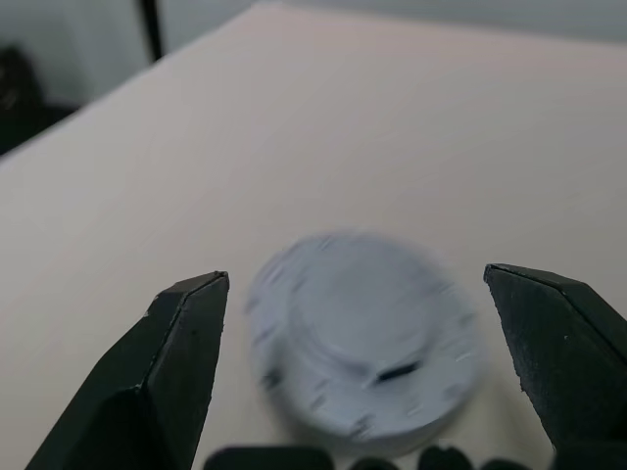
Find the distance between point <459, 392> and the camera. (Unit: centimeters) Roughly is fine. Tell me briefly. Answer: Depth: 12 cm.
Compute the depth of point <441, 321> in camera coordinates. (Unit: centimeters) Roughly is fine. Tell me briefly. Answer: About 14 cm from the camera.
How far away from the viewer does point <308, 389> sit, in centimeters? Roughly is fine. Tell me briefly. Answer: Point <308, 389> sits about 12 cm away.
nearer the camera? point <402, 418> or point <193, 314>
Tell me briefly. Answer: Going with point <193, 314>.
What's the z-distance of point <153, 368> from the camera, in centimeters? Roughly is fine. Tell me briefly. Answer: It's about 6 cm away.
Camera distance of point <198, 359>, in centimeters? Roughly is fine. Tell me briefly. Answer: Close to 8 cm.
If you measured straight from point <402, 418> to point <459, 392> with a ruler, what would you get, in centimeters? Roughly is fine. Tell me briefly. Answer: That's roughly 2 cm.
